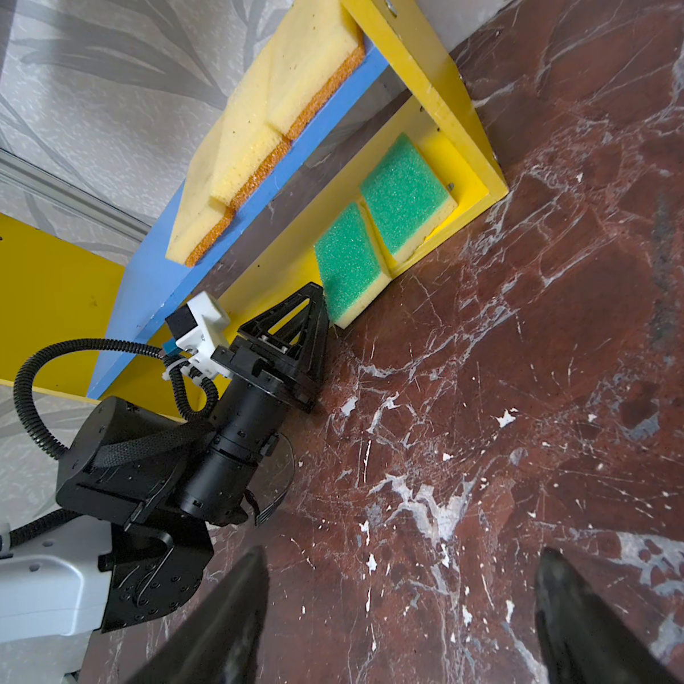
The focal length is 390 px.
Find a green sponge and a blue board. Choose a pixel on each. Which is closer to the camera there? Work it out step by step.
Green sponge: pixel (408, 200), depth ~ 34.1 cm
Blue board: pixel (157, 281), depth ~ 40.2 cm
Depths: 34.1 < 40.2
Answer: green sponge
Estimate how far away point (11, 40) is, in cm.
49.8
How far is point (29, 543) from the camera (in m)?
0.261
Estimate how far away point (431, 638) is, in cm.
23.7
